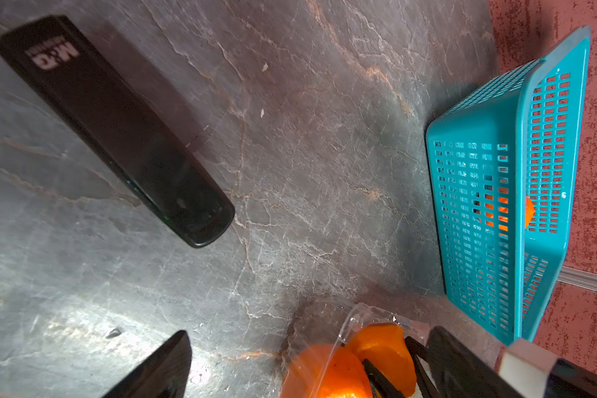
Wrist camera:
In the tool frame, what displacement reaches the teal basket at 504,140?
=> 6.9 inches to the right, then 1.5 inches up, then 6.1 inches forward
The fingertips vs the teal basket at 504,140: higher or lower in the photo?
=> lower
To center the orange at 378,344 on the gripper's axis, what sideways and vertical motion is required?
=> 2.4 inches to the right, then 4.6 inches down
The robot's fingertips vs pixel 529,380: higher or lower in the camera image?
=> higher
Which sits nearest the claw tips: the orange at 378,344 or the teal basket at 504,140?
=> orange
